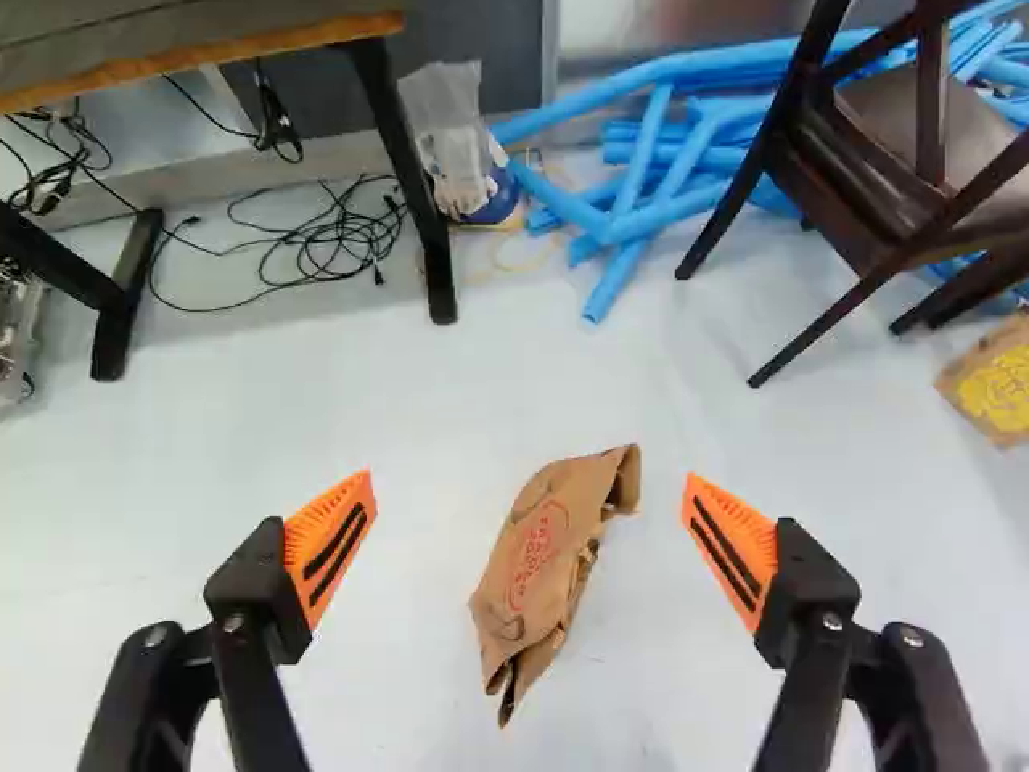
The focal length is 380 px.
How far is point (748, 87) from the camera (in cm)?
111.2
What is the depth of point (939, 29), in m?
0.387
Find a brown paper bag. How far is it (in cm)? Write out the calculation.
Pixel: (523, 603)
Edges: (484, 674), (601, 454)
Apparent size = √((601 − 484)² + (674 − 454)²) = 249 px
Actual size ≈ 33.7 cm
Distance from the camera = focal length × actual size ÷ apparent size = 380 × 33.7 ÷ 249 = 51.4 cm
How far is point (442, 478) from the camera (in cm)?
86.9
